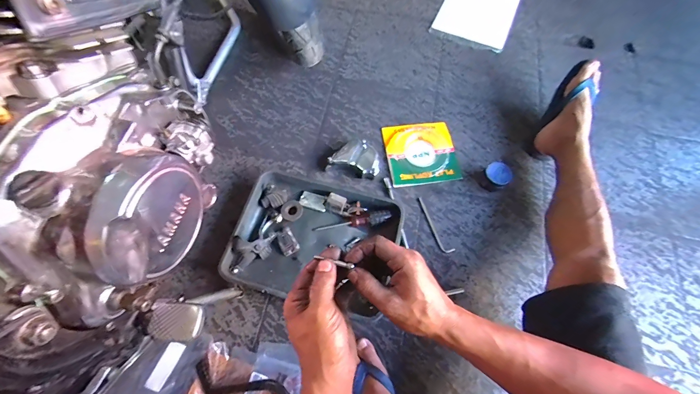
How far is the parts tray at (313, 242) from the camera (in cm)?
68.7
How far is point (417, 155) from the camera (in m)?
0.79
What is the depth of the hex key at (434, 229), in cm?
72.6
